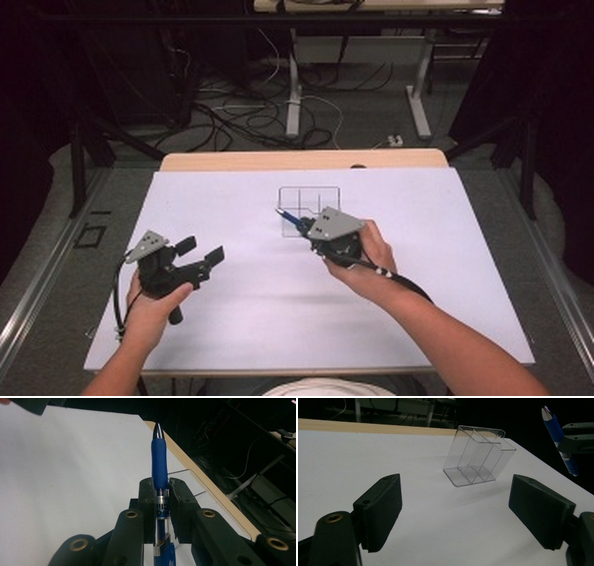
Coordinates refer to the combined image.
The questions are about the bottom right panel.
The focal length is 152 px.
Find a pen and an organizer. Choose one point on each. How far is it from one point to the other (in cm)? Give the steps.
Pen: pixel (558, 436), depth ≈ 18.2 cm
Organizer: pixel (474, 455), depth ≈ 26.0 cm
Offset in the image plane ≈ 8.8 cm
Depth offset = 26.0 - 18.2 = 7.8 cm
Distance = √(offset in the image plane² + depth offset²) = √(8.8² + 7.8²) = 11.8 cm
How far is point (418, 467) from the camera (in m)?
0.320
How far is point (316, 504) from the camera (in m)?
0.195
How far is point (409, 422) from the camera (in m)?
2.001
